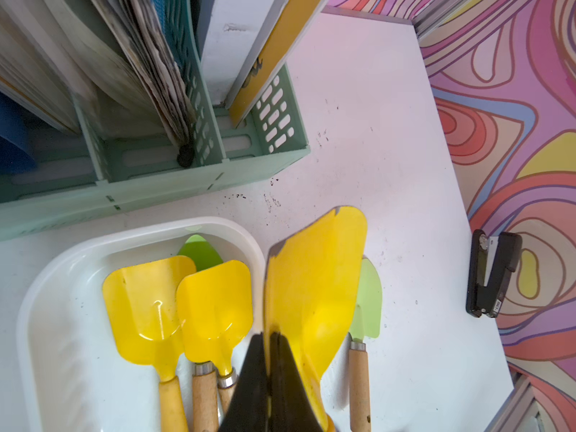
- the surface at (94, 73) z-depth: 134 mm
- nearest to cam (the surface at (39, 182)|the surface at (80, 120)): The surface at (80, 120)
- distance the surface at (94, 73) to the surface at (80, 120): 28 mm
- distance from camera to the surface at (103, 83): 143 mm
- distance from camera to the surface at (153, 70): 127 mm
- the surface at (161, 343) camera distance: 208 mm
- measured depth of the surface at (533, 414): 548 mm
